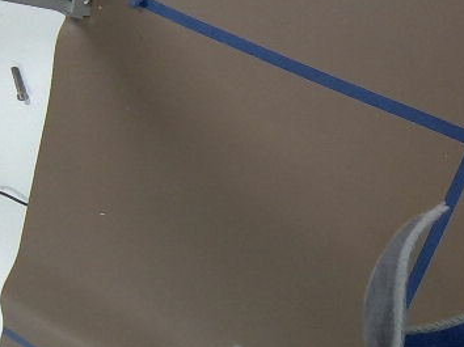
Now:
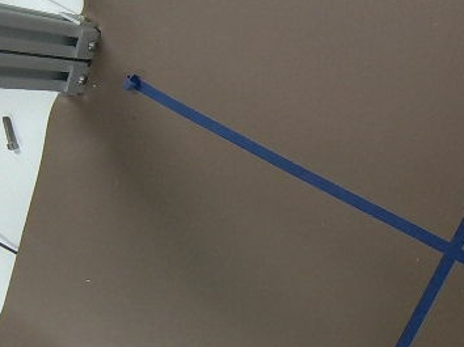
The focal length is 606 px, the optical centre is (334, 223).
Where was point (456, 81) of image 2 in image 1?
out of view
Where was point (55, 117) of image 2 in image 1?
[62, 43]
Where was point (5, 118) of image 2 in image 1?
[14, 68]
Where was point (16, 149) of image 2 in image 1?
[26, 100]
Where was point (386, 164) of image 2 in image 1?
[404, 55]
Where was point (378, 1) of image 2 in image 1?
out of view
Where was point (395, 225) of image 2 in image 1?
[416, 121]
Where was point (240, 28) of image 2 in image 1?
out of view
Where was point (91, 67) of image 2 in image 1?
out of view
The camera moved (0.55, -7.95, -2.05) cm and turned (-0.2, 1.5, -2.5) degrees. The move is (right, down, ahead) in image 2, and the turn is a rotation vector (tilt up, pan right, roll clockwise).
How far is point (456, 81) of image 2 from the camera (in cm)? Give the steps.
Match in image 1: out of view, so can't triangulate
Estimated depth ≈ 45.1 cm
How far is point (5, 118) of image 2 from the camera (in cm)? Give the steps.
Match in image 1: (14, 68)
Lens distortion: small
Corrected for the turn = (14, 68) rotated by (0.2, -1.5, 2.5) degrees = (0, 49)
Parallax in y = 49 - 118 = -69 px
Pixels from centre = 49 - 223 = -174 px
Depth = (focal length · move down - pixels from centre · move ahead) / parallax = (606 · (-7.95) - (-174) · (-2.05)) / (-69) = (-4817.7 - 356.7) / (-69) = -5174.4 / (-69) = 75.0 cm
